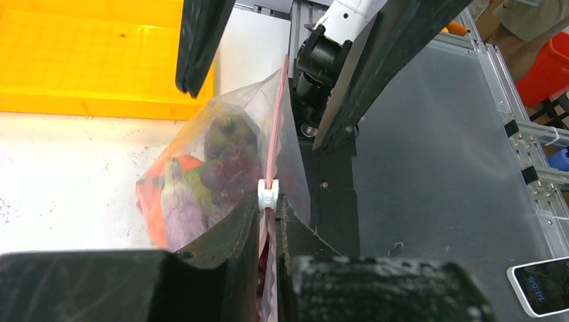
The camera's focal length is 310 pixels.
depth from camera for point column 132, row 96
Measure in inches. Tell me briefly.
The range from the camera to point column 132, row 96 is 17.2 inches.
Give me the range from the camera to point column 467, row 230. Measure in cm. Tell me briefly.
Point column 467, row 230 has a depth from the camera of 53.1 centimeters.
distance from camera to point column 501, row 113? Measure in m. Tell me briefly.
Point column 501, row 113 sits 0.717 meters from the camera.
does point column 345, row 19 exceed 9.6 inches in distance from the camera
yes
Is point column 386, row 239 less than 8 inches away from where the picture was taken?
no
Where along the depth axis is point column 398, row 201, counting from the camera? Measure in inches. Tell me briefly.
The depth of point column 398, row 201 is 20.7 inches.
